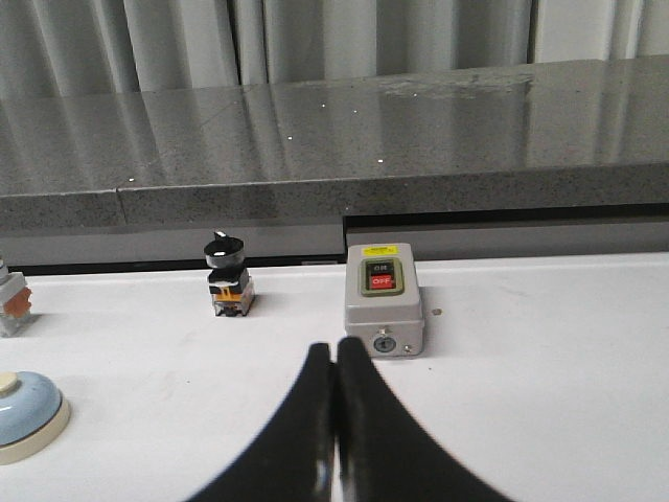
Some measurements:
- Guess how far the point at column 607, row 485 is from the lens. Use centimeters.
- 28.5 cm.
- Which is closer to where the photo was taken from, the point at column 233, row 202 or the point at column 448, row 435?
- The point at column 448, row 435.
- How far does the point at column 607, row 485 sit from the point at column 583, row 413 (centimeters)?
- 5.5 cm.
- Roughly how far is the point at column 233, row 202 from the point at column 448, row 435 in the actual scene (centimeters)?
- 29.6 cm.
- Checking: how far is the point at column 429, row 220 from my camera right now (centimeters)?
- 52.6 cm.
